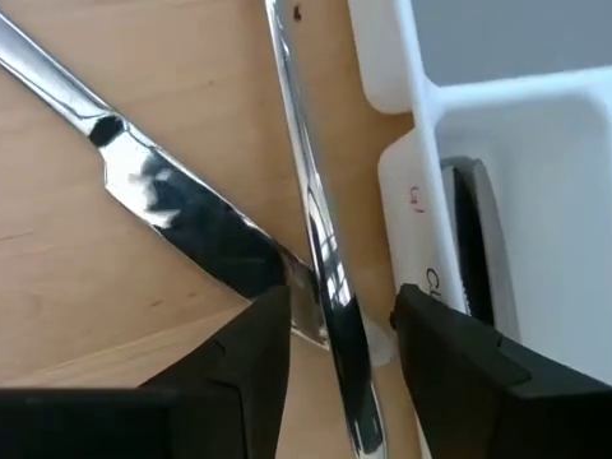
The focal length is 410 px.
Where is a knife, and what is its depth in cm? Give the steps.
Pixel: (154, 186)
Opposite edges: (110, 191), (151, 141)
Size in pixels = sqrt((151 - 110)^2 + (191 - 141)^2) = 65 px
True size: about 1.8 cm
Distance = focal length * true size / size in pixels = 410 * 1.8 / 65 = 11.4 cm
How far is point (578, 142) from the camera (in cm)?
11.0
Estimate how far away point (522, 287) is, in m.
0.126
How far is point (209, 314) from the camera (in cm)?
12.6
